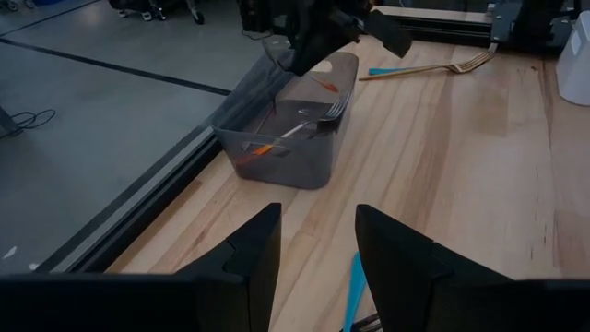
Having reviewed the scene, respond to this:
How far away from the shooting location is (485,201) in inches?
12.54

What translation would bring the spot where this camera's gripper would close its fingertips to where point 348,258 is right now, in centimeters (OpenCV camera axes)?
(3.9, 6.7, 17.6)

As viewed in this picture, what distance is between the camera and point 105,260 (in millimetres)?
294

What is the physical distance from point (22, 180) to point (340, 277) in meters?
2.206

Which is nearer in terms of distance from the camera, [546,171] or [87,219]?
[546,171]

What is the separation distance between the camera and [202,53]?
8.969 feet

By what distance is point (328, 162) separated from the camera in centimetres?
32.7

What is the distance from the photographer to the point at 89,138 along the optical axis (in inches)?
77.43

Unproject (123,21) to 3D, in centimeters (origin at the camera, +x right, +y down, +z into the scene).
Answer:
(-209.6, -177.2, 355.7)

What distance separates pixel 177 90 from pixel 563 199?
242.2 cm

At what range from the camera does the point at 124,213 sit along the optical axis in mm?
321

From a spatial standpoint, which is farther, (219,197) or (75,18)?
(75,18)

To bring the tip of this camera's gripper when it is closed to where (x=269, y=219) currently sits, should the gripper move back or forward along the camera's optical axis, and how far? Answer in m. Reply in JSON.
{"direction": "back", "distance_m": 0.020}

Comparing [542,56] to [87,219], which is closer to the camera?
[542,56]

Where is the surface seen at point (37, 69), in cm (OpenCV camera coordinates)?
(-245.6, -93.8, 279.2)

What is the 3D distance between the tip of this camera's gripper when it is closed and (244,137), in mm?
221

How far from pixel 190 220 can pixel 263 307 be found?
28.0cm

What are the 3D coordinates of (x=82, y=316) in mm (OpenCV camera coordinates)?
(-25, 17, 35)

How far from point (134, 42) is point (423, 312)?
370.4 cm

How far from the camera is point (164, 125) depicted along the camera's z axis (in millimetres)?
1998

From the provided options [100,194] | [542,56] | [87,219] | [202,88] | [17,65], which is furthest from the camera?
[17,65]

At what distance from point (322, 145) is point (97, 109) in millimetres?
2486

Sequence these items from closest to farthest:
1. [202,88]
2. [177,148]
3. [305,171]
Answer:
[305,171]
[177,148]
[202,88]

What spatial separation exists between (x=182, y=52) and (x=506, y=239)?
3059 millimetres

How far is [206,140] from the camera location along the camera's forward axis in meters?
0.399

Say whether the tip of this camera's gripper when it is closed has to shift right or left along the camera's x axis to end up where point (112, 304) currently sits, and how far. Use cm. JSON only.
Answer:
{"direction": "left", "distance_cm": 3.2}

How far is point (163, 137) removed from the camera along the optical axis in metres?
1.901
